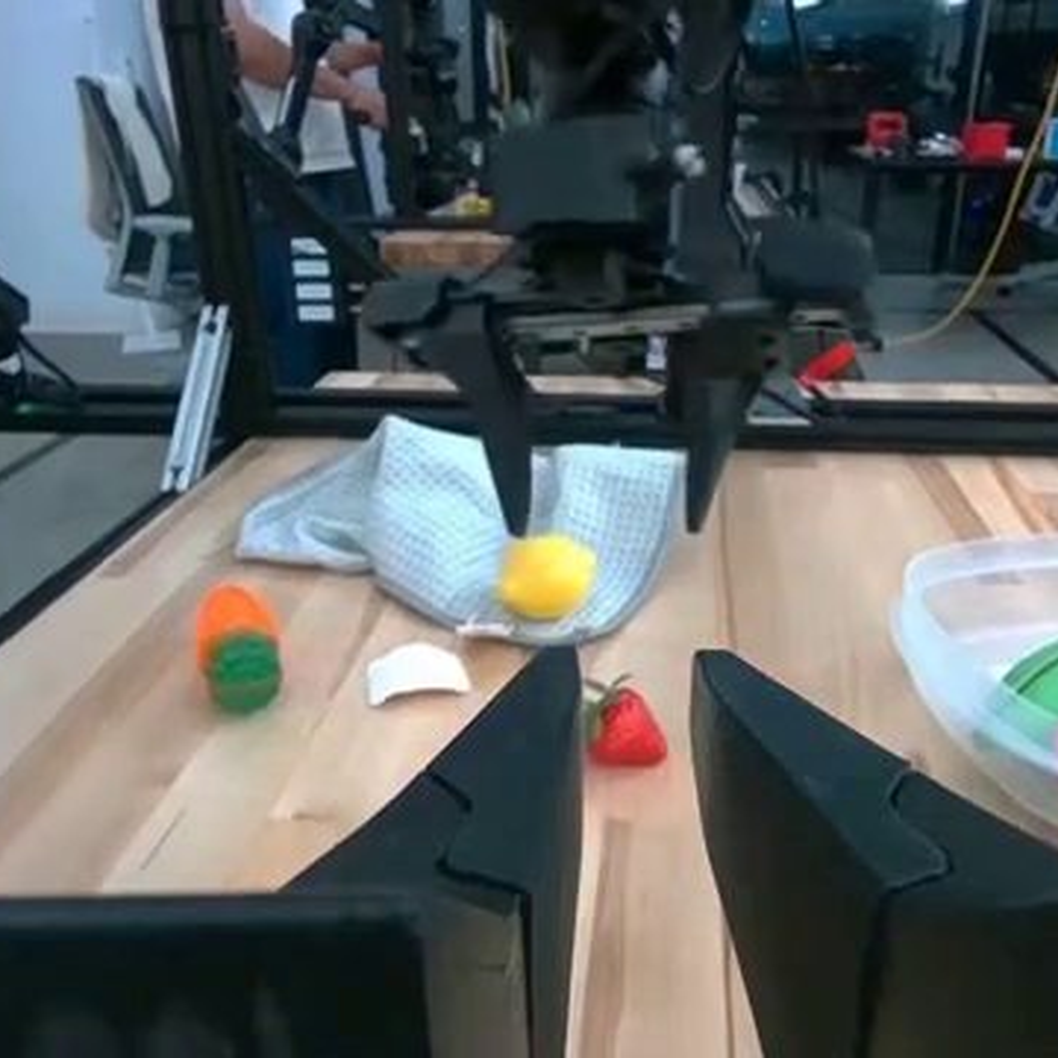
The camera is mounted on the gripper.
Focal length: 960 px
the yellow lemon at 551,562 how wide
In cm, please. About 4.5 centimetres.
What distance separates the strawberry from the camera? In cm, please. About 39.1 centimetres.
